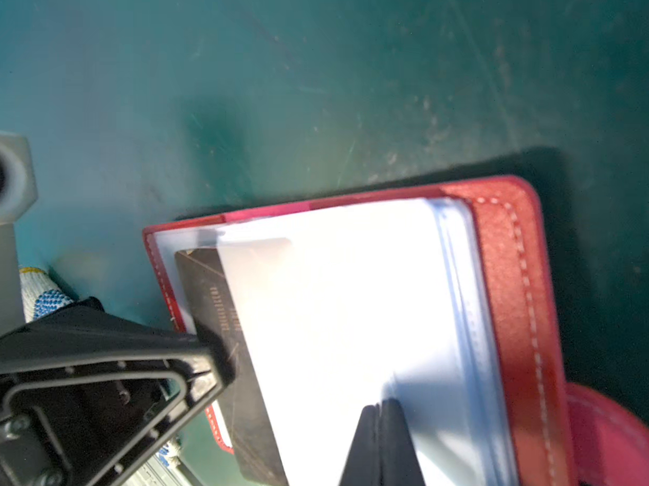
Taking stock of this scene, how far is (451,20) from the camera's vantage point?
61mm

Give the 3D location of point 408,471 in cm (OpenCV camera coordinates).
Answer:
(1.7, 4.2, 7.0)

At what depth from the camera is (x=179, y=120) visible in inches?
5.11

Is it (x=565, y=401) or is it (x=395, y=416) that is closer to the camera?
(x=565, y=401)

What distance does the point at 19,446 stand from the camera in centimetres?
12.5

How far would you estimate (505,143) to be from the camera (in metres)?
0.061

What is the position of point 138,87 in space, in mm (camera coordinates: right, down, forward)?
(-68, -54, 141)

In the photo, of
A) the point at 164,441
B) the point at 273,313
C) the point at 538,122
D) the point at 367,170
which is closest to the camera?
the point at 538,122

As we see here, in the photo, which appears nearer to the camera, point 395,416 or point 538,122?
point 538,122

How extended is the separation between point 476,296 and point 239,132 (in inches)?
3.19

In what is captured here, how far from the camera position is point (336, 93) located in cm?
8.3

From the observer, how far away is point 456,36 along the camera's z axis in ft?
0.202

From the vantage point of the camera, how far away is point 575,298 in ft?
0.200

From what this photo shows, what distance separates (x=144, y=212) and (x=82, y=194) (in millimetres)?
72

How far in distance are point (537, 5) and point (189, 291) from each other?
13.6cm

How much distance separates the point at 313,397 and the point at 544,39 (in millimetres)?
102

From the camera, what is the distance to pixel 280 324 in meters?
0.111

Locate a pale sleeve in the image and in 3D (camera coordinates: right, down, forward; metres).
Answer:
(356, 310), at (0.009, 0.015, 0.088)
